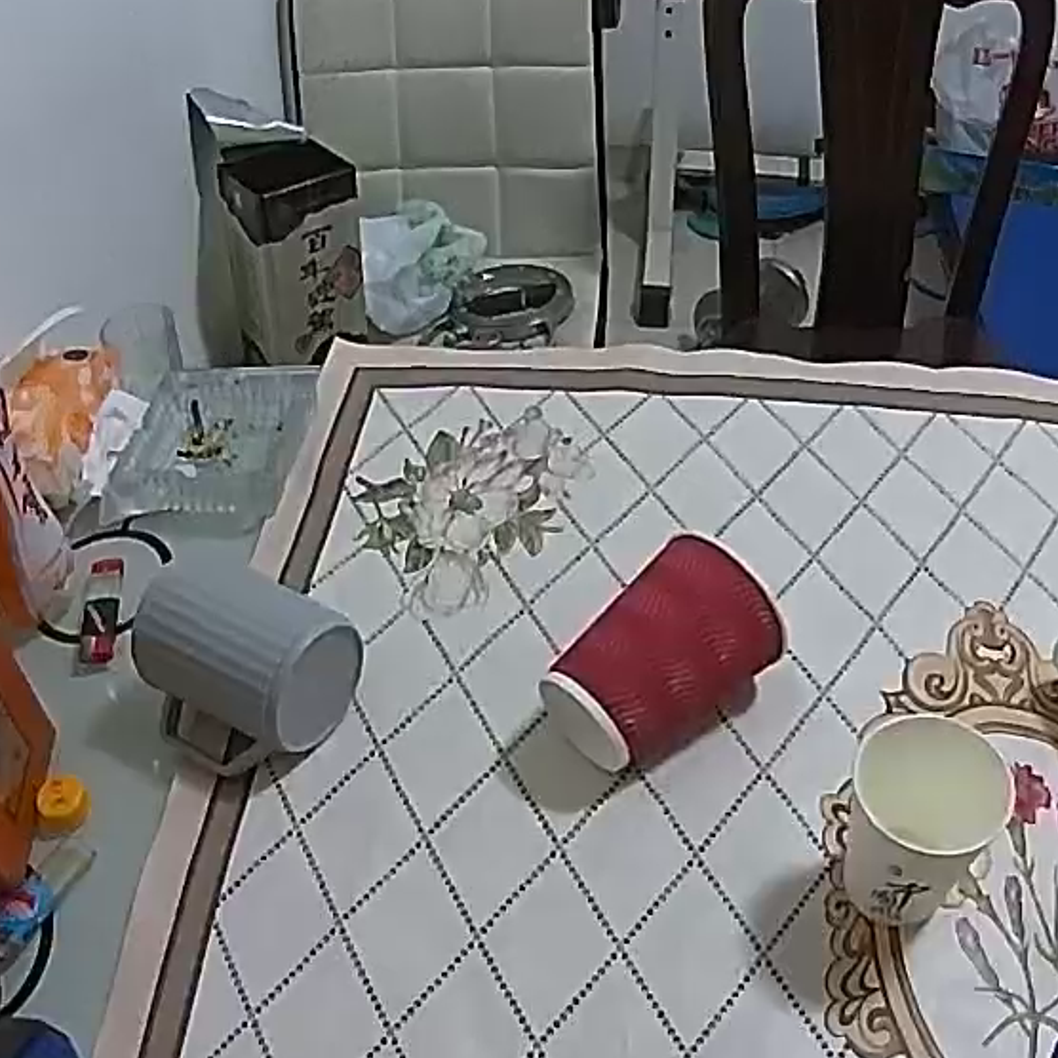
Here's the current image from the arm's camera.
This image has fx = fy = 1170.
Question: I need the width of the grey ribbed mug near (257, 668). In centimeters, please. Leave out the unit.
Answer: 12.5

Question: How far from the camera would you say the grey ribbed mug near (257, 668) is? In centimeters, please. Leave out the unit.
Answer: 58.0

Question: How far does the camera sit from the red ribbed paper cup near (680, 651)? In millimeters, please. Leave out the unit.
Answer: 588

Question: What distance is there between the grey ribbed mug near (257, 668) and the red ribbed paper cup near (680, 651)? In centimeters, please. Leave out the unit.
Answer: 21.4

